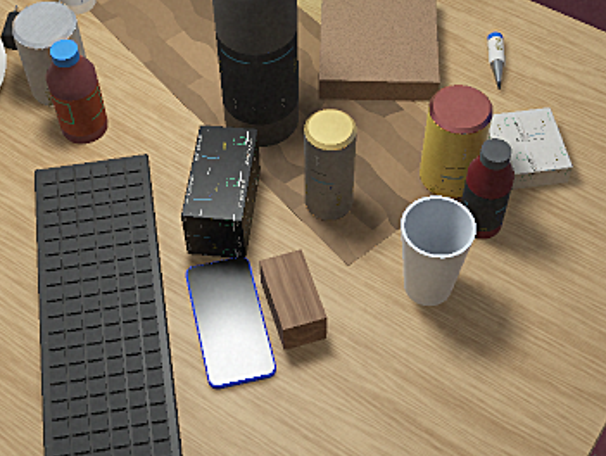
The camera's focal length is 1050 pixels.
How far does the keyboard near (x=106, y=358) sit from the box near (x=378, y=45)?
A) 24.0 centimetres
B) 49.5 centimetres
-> B
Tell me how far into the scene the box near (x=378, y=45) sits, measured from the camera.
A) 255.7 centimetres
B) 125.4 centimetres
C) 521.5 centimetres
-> B
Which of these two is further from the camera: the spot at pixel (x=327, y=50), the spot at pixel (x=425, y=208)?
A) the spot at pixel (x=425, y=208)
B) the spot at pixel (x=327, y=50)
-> B
